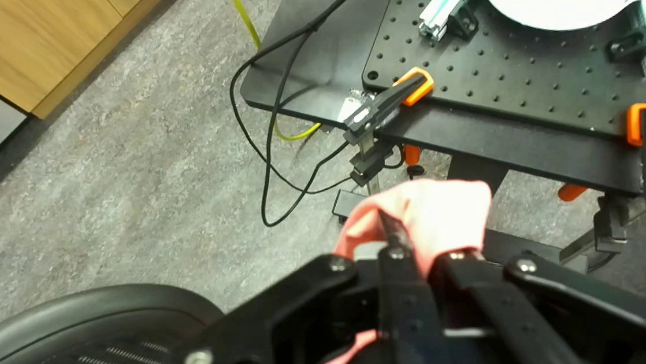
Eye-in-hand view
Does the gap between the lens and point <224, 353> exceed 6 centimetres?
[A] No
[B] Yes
B
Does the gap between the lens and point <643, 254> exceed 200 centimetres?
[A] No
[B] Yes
A
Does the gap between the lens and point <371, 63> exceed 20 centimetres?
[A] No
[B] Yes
B
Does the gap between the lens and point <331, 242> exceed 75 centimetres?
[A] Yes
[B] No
A
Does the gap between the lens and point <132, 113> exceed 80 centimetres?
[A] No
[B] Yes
B
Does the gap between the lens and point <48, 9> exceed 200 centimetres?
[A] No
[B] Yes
A
